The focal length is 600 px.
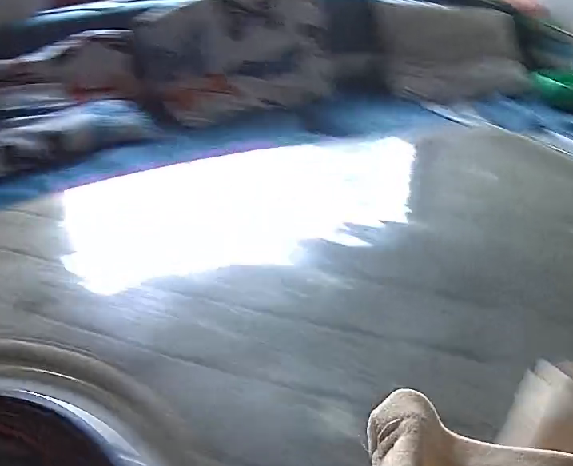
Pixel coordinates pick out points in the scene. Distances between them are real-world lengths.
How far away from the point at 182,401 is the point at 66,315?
0.11m

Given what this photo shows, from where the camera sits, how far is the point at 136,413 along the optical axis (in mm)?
255

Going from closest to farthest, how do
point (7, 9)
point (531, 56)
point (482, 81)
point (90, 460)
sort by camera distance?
point (90, 460) < point (7, 9) < point (482, 81) < point (531, 56)

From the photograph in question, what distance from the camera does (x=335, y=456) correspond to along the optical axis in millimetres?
228

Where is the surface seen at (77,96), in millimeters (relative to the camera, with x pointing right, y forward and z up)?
(-621, 1654, 417)

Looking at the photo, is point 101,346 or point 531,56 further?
point 531,56

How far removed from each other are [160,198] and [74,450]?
251 mm

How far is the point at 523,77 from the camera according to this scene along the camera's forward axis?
2106 mm

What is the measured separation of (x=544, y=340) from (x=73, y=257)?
299 mm

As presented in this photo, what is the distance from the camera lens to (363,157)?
534 mm

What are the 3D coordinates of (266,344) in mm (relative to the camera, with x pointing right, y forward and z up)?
(-10, 297, -56)

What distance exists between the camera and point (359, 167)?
1.685 feet

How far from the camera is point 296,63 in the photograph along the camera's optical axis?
6.275ft

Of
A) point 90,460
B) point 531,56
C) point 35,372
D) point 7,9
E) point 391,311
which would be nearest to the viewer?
point 90,460

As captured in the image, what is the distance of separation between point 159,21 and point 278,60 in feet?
1.33

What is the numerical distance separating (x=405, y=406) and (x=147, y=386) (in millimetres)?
143

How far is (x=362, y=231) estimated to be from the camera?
40.6 cm

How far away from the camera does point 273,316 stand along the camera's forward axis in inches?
12.55

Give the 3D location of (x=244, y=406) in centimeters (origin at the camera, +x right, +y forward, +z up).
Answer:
(-2.0, 25.7, -7.6)

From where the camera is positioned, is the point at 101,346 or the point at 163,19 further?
the point at 163,19

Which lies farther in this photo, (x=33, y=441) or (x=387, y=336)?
(x=387, y=336)

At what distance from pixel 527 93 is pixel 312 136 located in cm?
94.7

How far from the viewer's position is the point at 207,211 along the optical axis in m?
0.44
